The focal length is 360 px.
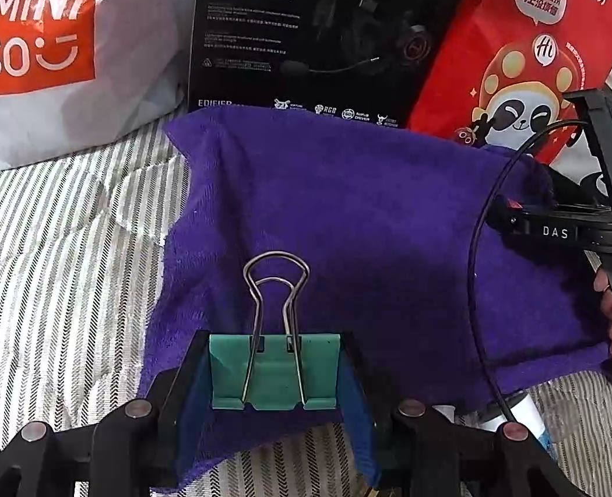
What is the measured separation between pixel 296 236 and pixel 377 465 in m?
0.174

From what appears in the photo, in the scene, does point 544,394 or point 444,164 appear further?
point 444,164

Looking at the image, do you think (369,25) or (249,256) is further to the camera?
(369,25)

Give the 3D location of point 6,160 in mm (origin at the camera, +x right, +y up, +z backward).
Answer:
(-227, 69, -196)

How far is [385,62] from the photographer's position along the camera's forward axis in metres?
0.274

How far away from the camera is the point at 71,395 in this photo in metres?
0.141

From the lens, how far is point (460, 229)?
0.277 metres

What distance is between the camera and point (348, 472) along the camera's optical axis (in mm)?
154

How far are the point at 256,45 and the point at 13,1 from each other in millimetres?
182

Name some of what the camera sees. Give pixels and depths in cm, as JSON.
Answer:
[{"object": "green binder clip", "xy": [273, 372], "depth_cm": 10.6}]

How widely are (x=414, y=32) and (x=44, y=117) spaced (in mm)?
291

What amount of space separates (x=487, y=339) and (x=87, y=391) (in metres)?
0.245

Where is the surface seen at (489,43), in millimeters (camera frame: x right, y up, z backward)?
(167, 179, -249)

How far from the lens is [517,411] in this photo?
15.7cm

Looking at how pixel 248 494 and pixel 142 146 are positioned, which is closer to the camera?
pixel 248 494

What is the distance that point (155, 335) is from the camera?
143 millimetres

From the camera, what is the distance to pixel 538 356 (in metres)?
0.219

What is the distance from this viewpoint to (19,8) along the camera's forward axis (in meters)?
0.113
